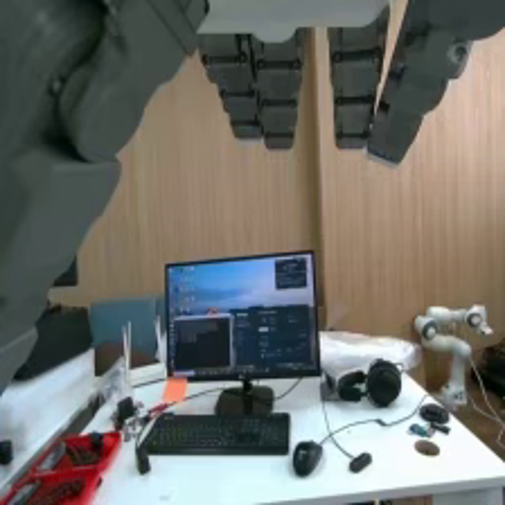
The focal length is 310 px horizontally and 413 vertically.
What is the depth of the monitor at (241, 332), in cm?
110.8
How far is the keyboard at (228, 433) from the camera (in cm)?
96.3
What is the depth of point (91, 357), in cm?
131.2
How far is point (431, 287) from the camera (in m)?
2.619
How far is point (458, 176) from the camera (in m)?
2.608
